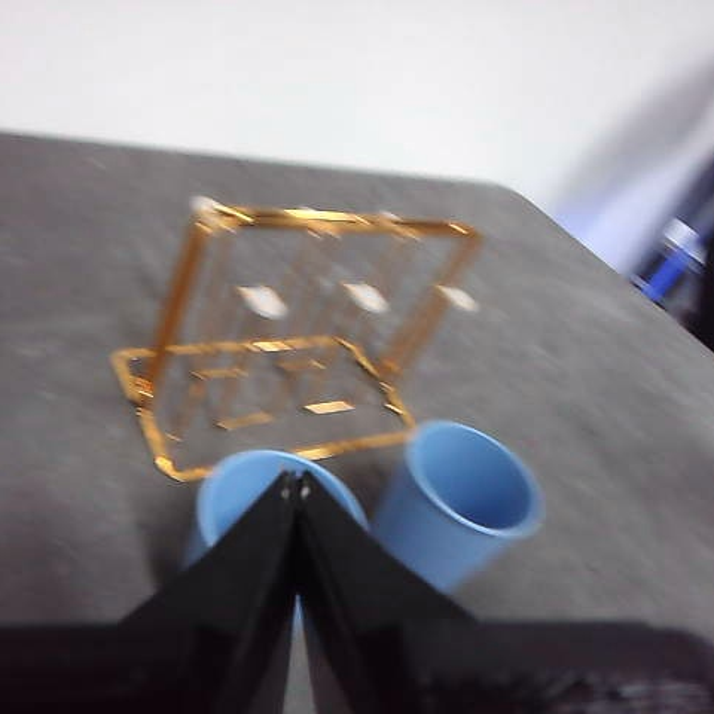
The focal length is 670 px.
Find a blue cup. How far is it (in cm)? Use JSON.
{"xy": [464, 499], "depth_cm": 44.0}
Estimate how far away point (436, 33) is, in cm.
89.5
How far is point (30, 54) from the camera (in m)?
0.701
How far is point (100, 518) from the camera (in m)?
0.418
